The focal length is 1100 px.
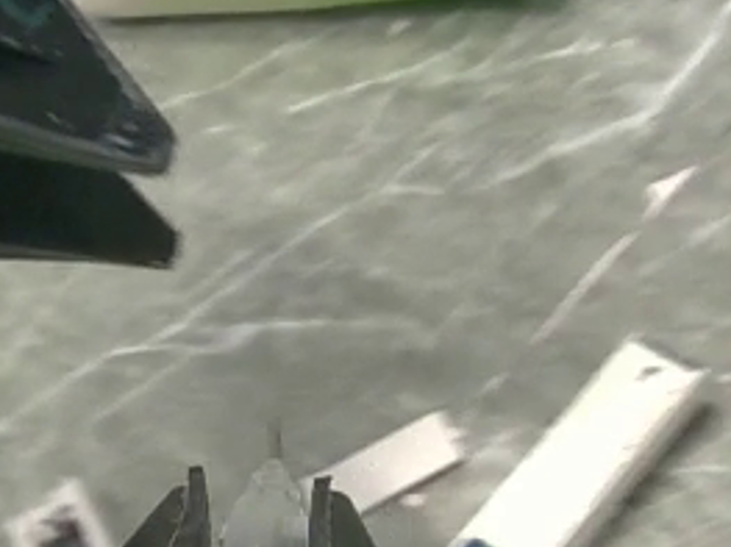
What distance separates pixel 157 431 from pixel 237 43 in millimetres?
235

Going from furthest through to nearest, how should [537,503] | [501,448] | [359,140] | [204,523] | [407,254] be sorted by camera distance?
[359,140] > [407,254] > [501,448] > [537,503] > [204,523]

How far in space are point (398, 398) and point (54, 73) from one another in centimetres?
21.1

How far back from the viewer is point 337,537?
11.9 cm

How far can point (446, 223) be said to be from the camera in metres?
0.481

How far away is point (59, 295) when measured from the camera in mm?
543

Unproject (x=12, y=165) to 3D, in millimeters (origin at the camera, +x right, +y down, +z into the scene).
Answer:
(-116, -35, 355)

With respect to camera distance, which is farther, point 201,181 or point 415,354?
point 201,181

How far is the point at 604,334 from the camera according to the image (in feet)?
1.383

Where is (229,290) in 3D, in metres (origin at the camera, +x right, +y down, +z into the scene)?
(-0.063, 0.008, 0.504)

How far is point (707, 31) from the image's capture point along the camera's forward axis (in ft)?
1.603

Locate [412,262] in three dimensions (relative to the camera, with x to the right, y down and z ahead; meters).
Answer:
(0.020, -0.004, 0.475)

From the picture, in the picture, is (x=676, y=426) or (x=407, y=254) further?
(x=407, y=254)

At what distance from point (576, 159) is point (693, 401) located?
0.134 meters

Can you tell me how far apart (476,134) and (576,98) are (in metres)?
0.046

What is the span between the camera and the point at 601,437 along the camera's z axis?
373mm

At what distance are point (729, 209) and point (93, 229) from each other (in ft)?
0.797

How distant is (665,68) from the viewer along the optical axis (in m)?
0.486

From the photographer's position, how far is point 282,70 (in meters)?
0.577

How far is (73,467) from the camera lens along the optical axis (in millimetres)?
478

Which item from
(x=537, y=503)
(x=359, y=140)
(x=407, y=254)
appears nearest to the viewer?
(x=537, y=503)

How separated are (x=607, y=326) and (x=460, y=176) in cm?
10.6

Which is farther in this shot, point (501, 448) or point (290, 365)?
point (290, 365)
